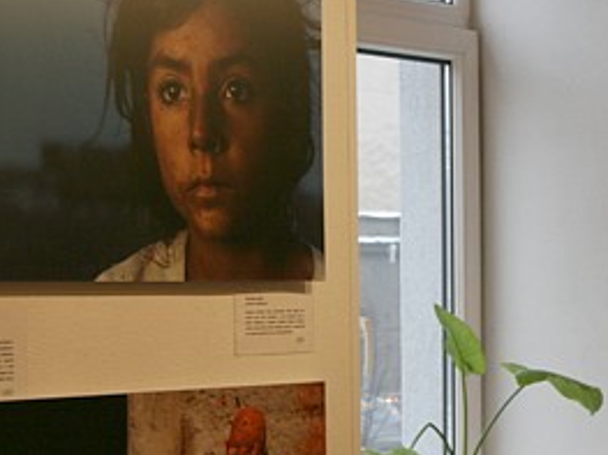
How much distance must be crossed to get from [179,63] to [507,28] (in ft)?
5.00

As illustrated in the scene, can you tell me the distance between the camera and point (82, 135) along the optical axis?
9.11 ft

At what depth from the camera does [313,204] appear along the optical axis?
10.3 feet

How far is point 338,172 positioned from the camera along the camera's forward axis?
3.21 m

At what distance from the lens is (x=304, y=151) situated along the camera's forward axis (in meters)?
3.13

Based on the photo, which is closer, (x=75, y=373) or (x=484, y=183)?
(x=75, y=373)

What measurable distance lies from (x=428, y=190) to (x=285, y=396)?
125cm

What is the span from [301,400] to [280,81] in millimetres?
564

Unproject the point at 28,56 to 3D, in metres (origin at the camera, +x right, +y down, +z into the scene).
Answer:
(-0.42, -0.26, 2.71)

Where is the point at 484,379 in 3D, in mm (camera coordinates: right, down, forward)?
(439, 372, 4231)

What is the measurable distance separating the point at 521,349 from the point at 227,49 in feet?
4.81

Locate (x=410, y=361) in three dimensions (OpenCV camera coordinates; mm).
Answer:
(251, 317, 4119)

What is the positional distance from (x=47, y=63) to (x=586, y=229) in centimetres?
174

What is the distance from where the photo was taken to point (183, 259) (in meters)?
2.95

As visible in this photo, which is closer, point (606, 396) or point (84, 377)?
point (84, 377)

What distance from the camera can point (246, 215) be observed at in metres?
3.04

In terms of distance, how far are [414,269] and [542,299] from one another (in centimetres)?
31

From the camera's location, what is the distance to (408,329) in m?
4.12

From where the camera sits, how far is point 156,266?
9.53 feet

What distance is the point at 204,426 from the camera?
9.66 feet

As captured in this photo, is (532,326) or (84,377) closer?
(84,377)
